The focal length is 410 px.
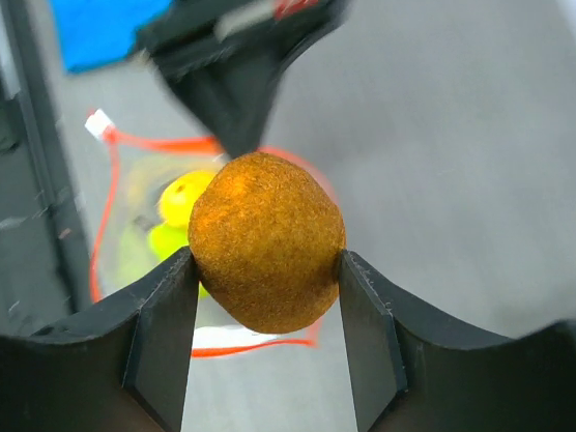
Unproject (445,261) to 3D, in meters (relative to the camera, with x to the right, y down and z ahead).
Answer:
(0.191, 0.055, 0.495)

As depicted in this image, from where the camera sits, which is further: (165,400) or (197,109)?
(197,109)

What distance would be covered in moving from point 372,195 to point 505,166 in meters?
0.178

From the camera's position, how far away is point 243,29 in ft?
0.585

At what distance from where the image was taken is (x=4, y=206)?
0.468 meters

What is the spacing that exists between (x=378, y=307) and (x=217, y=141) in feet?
0.588

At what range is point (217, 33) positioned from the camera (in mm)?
183

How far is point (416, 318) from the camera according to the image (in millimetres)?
85

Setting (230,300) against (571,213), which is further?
(571,213)

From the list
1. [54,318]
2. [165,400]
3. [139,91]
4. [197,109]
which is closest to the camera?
[165,400]

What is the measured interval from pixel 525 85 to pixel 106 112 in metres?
0.546

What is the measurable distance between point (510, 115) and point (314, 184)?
1.609ft

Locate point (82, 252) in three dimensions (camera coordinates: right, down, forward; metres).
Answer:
(-0.245, 0.043, 0.475)

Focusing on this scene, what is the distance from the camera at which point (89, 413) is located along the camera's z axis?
0.209 ft

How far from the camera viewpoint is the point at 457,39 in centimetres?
54.3

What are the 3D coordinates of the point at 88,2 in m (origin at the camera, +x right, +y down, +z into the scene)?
(-0.252, -0.270, 0.498)

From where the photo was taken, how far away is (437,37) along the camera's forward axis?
542 millimetres

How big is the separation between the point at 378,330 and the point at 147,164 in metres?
0.449

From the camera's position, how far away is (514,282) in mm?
497

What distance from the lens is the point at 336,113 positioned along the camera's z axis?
51.6 centimetres

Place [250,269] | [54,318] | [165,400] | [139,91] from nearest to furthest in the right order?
[165,400], [250,269], [54,318], [139,91]

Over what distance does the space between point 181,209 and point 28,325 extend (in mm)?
229

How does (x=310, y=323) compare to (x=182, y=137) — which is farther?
(x=182, y=137)
